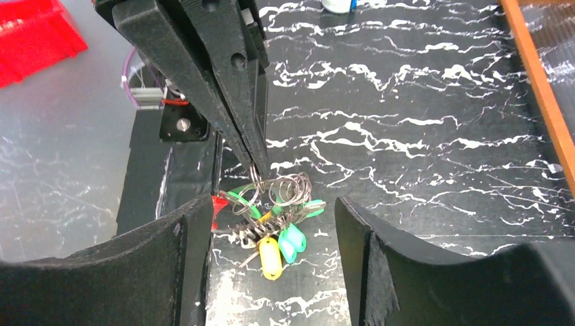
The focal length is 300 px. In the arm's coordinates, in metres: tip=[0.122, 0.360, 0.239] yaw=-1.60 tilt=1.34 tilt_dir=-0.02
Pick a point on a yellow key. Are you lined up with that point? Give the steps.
Yellow key: pixel (272, 266)
Going straight down, the gripper lands at: (285, 264)
Offset right in the image ≈ -0.015 m
Offset up in the image ≈ -0.003 m
Image right, in the arm's axes = (cos(yaw), sin(yaw)) = (cos(-1.60), sin(-1.60)) = (-0.029, -1.000)
Image up, in the arm's axes = (-sin(yaw), cos(yaw)) = (1.000, -0.029)
Move = offset right × image right + offset up × image up = -0.015 × (-0.029, -1.000) + (-0.003) × (1.000, -0.029) = (-0.003, 0.015) m
Goal = tip + move = (0.122, 0.360) + (-0.003, 0.015) = (0.119, 0.375) m
Distance to move = √((-0.003)² + 0.015²) = 0.015 m
Lined up (within 0.02 m)? 0.015 < 0.02, so yes
